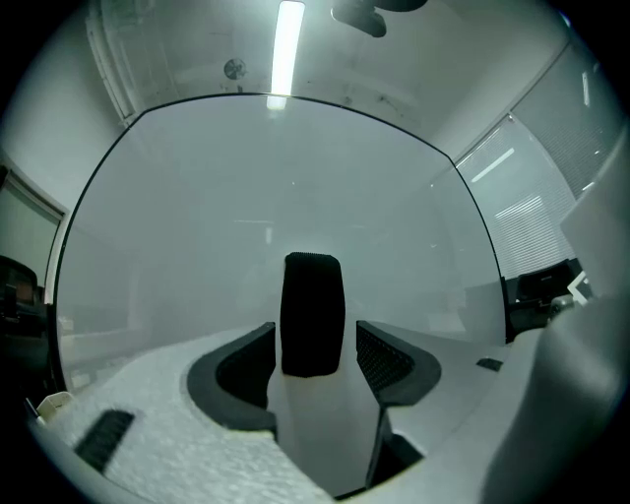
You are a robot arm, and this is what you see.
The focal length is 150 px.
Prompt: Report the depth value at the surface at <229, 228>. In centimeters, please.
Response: approximately 14.2 cm

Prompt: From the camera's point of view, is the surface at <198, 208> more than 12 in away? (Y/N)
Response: N

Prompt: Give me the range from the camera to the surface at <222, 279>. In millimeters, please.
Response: approximately 125 mm

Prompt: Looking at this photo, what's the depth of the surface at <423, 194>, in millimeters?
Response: approximately 262 mm

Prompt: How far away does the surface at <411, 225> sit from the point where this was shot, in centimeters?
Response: approximately 21.5 cm

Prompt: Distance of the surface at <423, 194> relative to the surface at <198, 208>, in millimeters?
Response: approximately 388 mm

